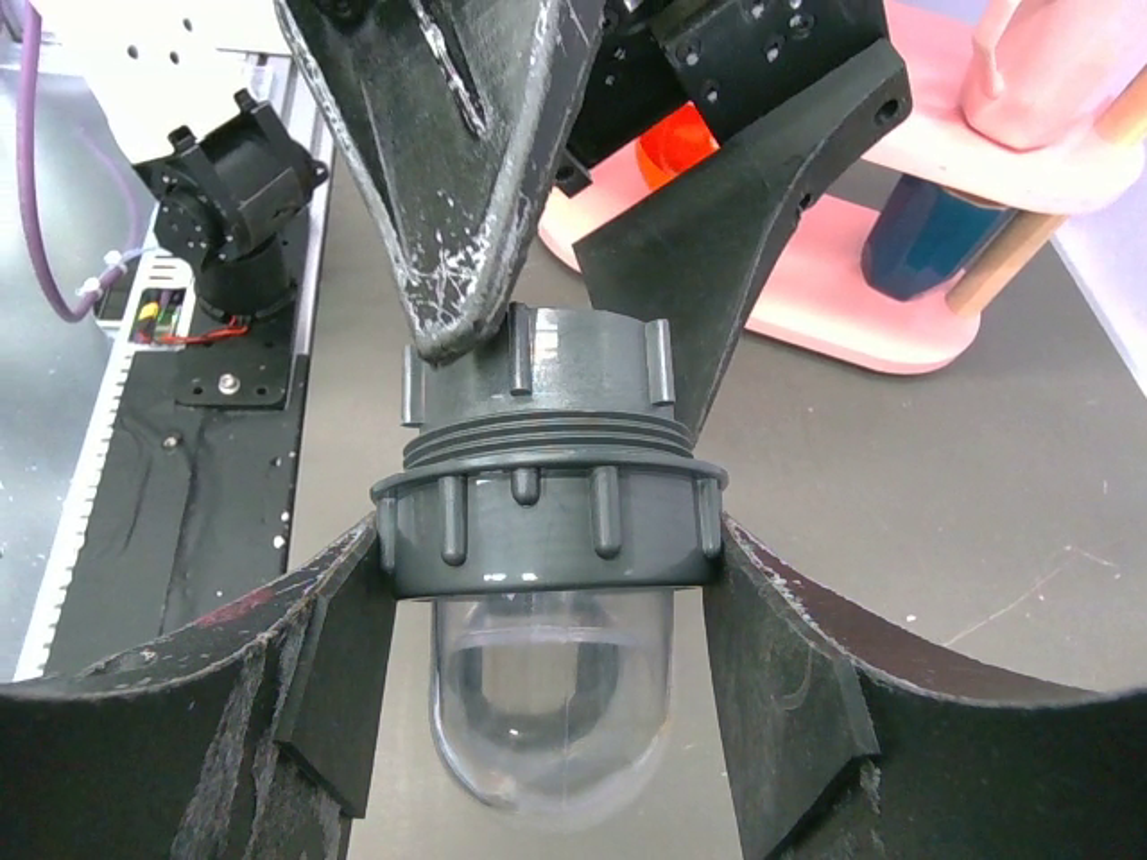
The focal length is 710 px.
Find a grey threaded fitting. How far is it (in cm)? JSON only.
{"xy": [551, 475], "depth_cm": 11.0}
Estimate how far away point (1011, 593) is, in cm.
49.0
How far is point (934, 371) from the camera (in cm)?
59.2
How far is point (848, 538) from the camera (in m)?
0.494
